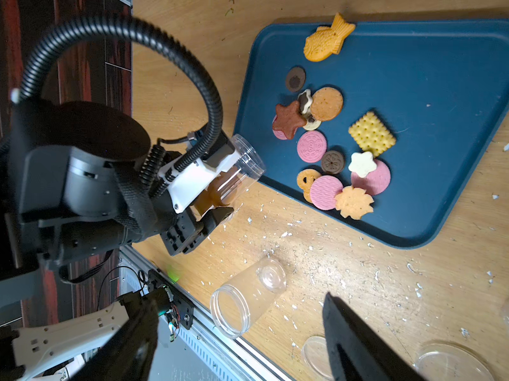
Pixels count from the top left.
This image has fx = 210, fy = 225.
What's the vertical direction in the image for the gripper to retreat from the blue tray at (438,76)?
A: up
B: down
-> B
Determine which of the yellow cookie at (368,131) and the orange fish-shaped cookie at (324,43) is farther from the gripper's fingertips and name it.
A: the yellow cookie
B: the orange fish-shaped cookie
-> B
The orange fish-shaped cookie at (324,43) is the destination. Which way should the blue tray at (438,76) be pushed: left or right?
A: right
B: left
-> B
